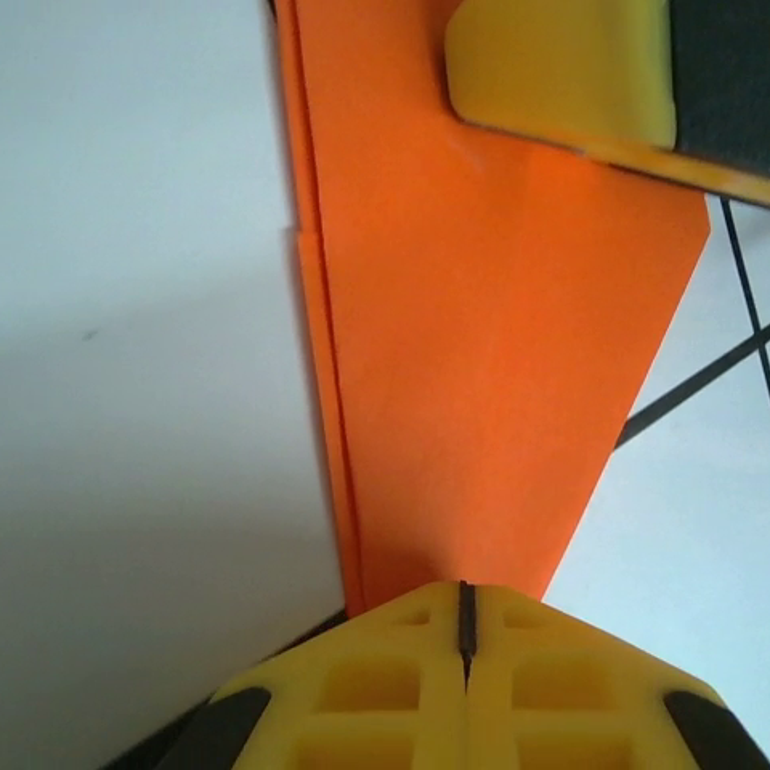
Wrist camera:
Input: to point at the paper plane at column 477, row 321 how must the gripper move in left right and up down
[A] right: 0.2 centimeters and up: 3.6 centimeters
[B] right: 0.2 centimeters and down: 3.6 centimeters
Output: A
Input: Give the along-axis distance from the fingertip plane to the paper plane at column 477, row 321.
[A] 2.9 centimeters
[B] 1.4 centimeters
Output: A
